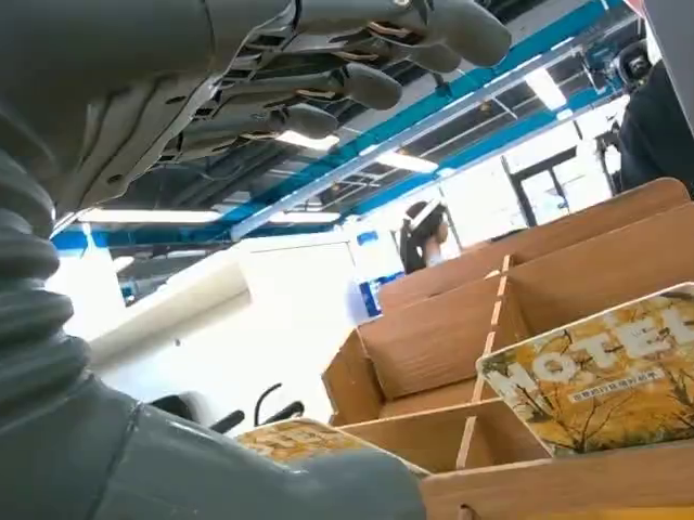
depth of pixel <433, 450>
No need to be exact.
That's 0.17 m.
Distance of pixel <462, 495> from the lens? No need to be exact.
Estimated at 0.14 m.
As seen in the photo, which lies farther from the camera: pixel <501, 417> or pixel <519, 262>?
Pixel <519, 262> is farther.
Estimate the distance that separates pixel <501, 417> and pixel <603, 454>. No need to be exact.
Looks like 0.04 m.
